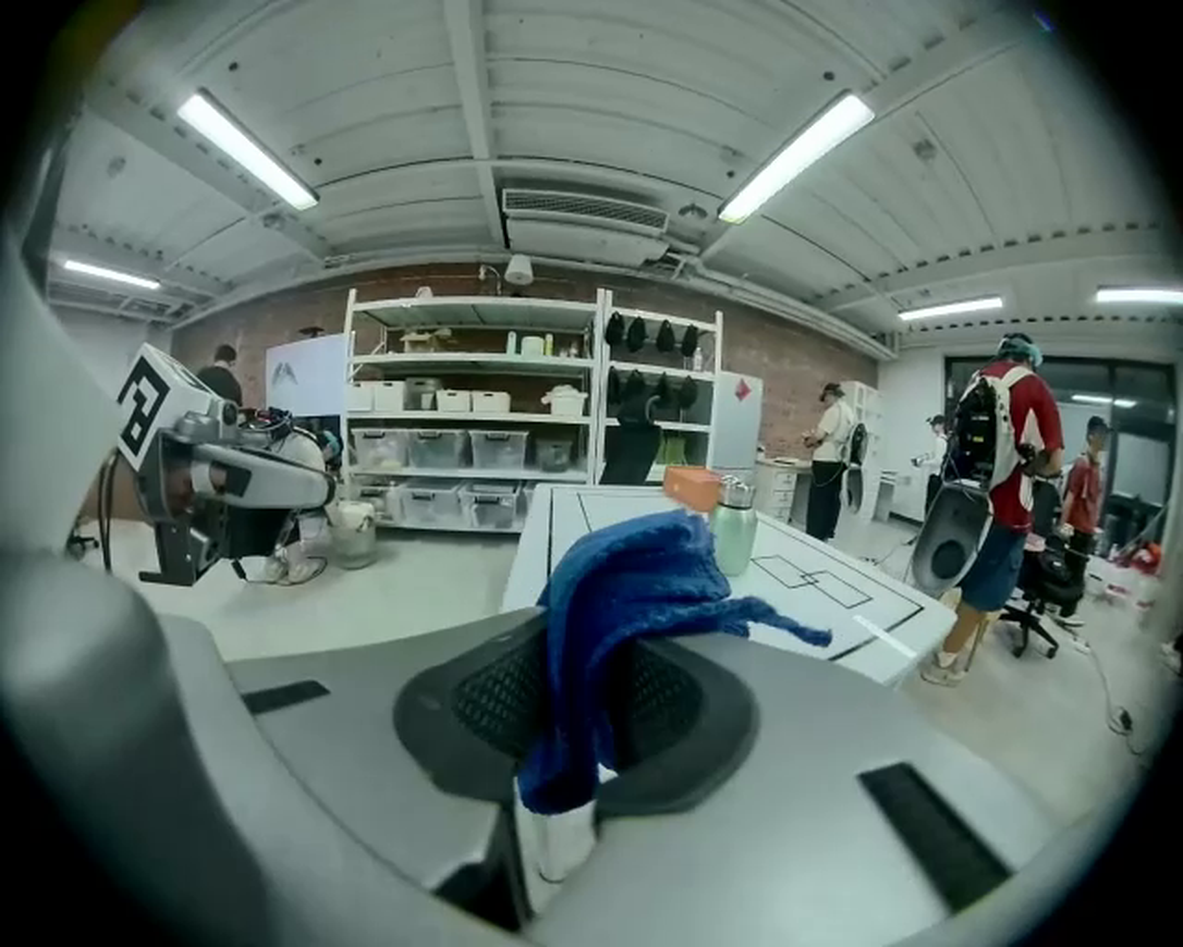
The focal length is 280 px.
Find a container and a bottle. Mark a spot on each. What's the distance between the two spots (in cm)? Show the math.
Container: at (494, 448), depth ≈ 203.5 cm
Bottle: at (732, 520), depth ≈ 36.4 cm
Offset in the image plane ≈ 94.6 cm
Depth offset = 203.5 − 36.4 = 167.1 cm
Total distance = √(offset in the image plane² + depth offset²) = √(94.6² + 167.1²) = 192.0 cm
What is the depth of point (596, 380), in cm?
201.9
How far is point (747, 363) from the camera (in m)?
2.938
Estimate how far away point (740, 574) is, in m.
0.372
